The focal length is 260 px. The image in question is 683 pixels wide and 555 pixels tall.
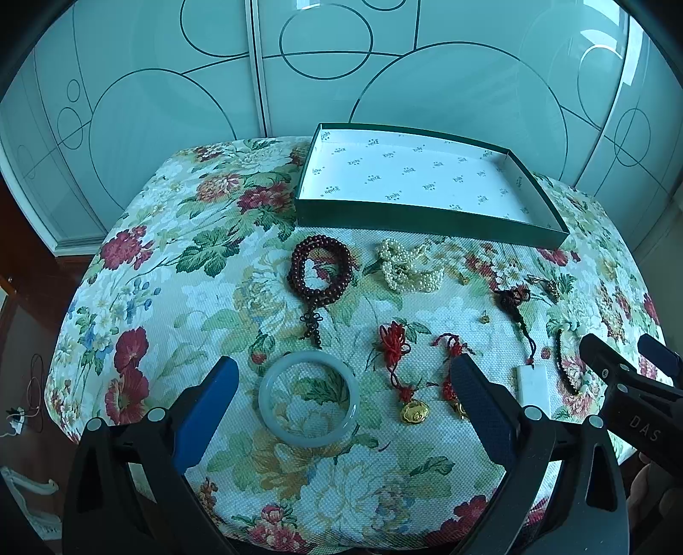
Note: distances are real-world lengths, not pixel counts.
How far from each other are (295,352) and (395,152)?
32.7cm

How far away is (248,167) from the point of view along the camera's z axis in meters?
0.336

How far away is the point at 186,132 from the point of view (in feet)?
1.318

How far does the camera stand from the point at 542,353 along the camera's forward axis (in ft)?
0.605

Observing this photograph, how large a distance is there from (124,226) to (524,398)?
510 mm

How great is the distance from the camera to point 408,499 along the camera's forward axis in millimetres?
127

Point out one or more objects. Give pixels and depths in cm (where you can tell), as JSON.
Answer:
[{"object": "tiny earring", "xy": [485, 318], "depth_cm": 20.1}, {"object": "pale jade bangle", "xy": [308, 436]}, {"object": "floral cloth", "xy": [214, 299], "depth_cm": 21.2}, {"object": "empty green box", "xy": [427, 222], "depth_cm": 24.6}]

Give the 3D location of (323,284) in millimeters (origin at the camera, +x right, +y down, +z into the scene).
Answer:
(-18, -1, 223)

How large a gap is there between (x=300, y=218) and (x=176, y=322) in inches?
6.12

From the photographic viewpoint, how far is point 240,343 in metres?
0.190

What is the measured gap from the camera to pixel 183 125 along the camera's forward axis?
0.388 meters

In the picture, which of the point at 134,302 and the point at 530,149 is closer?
the point at 134,302

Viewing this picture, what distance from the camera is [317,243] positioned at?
23.7 centimetres

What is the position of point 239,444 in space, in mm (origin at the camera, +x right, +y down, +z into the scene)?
(-73, 110, 147)

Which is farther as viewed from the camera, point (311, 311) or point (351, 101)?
point (351, 101)

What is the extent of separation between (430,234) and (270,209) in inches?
6.94

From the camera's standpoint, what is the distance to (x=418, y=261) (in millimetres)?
240

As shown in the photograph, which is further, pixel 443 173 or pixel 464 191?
pixel 443 173
